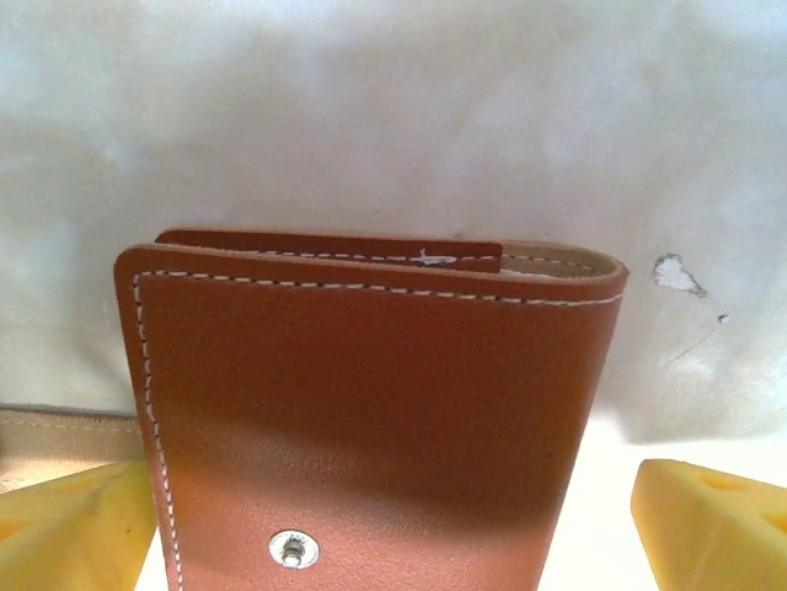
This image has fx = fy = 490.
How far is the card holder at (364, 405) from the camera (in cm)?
7.7
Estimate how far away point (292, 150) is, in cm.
7.6
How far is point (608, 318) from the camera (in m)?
0.07
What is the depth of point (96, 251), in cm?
8.3
